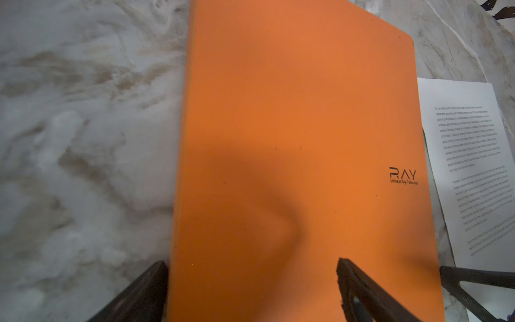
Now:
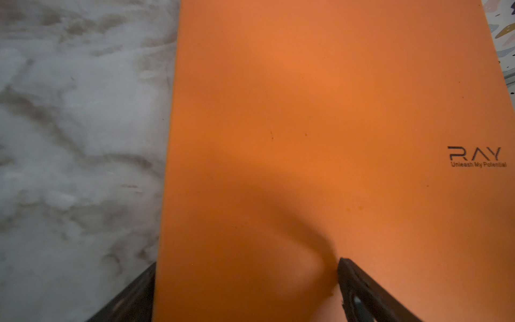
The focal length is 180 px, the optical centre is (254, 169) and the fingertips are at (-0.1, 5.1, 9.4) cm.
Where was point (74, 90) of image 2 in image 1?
[124, 146]
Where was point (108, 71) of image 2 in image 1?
[153, 123]
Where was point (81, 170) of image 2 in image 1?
[130, 226]
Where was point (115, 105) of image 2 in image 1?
[160, 157]
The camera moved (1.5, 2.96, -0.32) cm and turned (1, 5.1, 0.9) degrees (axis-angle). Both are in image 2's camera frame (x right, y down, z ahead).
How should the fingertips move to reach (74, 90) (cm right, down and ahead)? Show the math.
Match in image 1: (124, 146)
Lens distortion: small
Without the rotation = (124, 146) rotated by (-1, -5.1, -0.9) degrees = (98, 150)
Parallax in y = 150 - 90 = 60 px
Pixels from centre = 150 - 169 = -19 px
Depth = (focal length × move down - pixels from centre × move ahead) / parallax = (180 × 2.96 - (-19) × (-0.32)) / 60 = (532.8 - 6.08) / 60 = 526.72 / 60 = 8.8 cm
Right of the camera ≈ -8.8 cm
Down from the camera ≈ -3.6 cm
Offset = (right, down, depth) - fingertips = (-8.8, -3.6, 8.8) - (-0.1, 5.1, 9.4) = (-8.7, -8.7, -0.6) cm
Would closing now pinch that exact spot? no
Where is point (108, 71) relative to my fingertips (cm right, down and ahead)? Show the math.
Match in image 1: (153, 123)
Lens distortion: small
Without the rotation = (153, 123) rotated by (-1, -5.1, -0.9) degrees = (131, 126)
Parallax in y = 126 - 71 = 55 px
Pixels from centre = 126 - 169 = -43 px
Depth = (focal length × move down - pixels from centre × move ahead) / parallax = (180 × 2.96 - (-43) × (-0.32)) / 55 = (532.8 - 13.76) / 55 = 519.04 / 55 = 9.4 cm
Right of the camera ≈ -7.7 cm
Down from the camera ≈ -4.8 cm
Offset = (right, down, depth) - fingertips = (-7.7, -4.8, 9.4) - (-0.1, 5.1, 9.4) = (-7.6, -9.9, 0.0) cm
Would closing now pinch that exact spot? no
